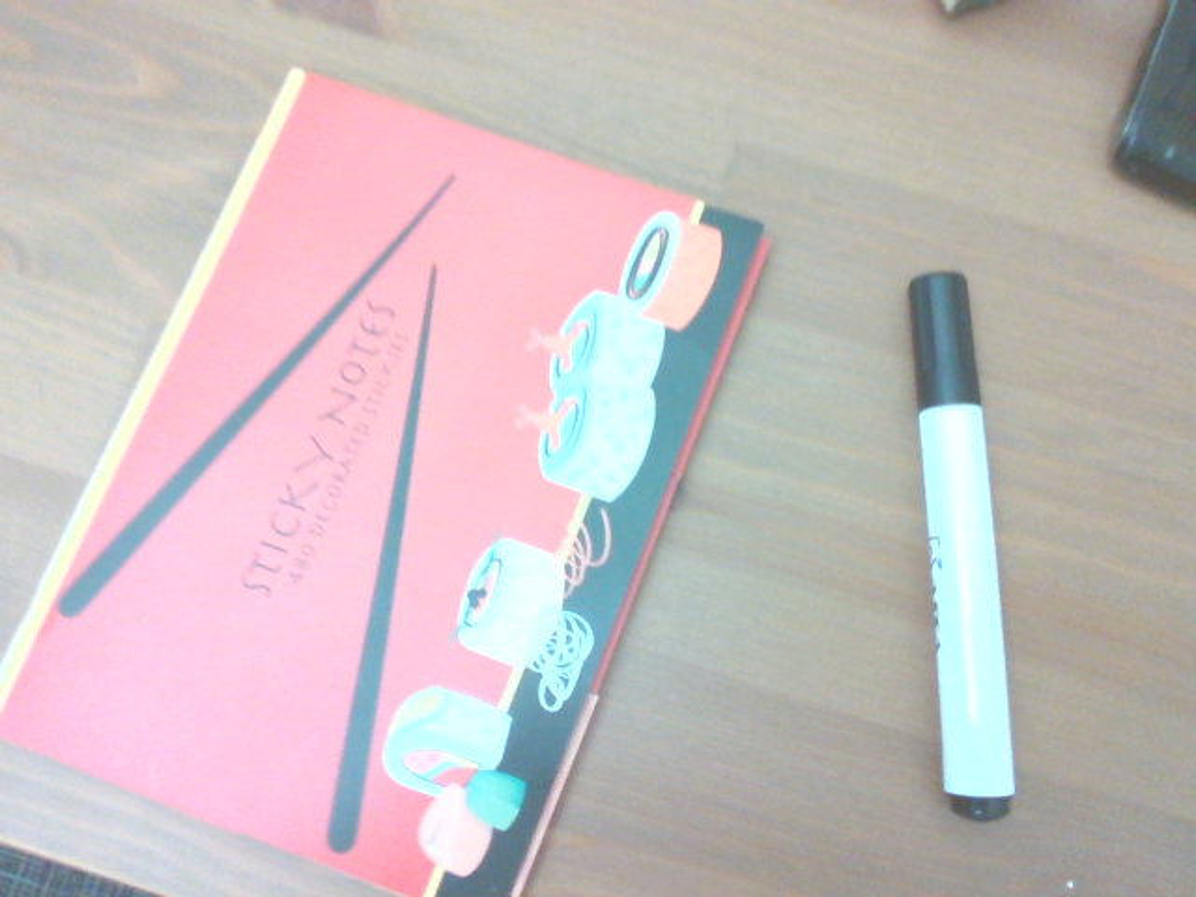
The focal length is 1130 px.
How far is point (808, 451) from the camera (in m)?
0.29
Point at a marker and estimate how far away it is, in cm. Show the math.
Pixel: (974, 686)
Opposite edges: (942, 272), (982, 819)
Size in pixels = sqrt((982 - 942)^2 + (819 - 272)^2) = 548 px
Actual size ≈ 12.9 cm
Depth = focal length * actual size / size in pixels = 1130 * 12.9 / 548 = 26.6 cm
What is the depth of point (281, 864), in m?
0.26
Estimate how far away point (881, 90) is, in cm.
30.5
